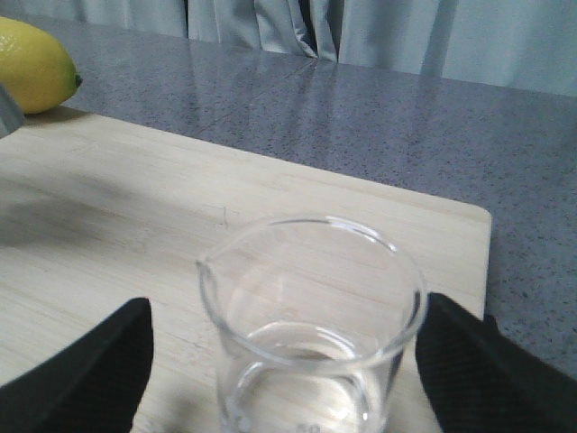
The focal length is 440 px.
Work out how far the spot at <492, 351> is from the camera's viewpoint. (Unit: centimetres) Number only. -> 8.5
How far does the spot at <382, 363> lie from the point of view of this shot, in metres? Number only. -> 0.147
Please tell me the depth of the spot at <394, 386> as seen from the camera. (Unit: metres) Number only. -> 0.143
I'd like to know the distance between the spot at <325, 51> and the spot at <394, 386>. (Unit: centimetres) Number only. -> 50.3
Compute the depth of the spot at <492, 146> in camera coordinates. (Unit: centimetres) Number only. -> 36.4
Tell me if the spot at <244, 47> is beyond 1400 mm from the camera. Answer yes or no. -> no
